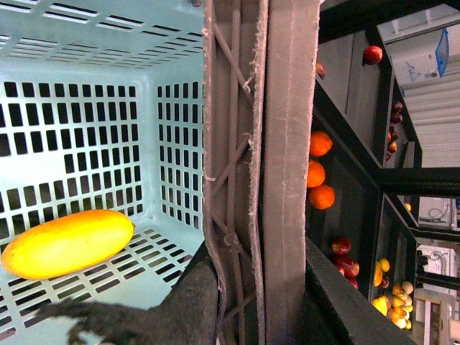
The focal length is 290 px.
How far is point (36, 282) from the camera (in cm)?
28.0
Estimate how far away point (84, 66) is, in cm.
29.6
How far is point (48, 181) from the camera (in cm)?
30.5
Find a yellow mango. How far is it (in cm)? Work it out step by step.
Position in the image: (68, 242)
Edges: (59, 217), (76, 271)
Size in the image = sqrt((76 - 59)^2 + (271 - 217)^2) = 57 px
Real size ≈ 5.7 cm
Distance = focal length * real size / size in the image = 290 * 5.7 / 57 = 29.0 cm
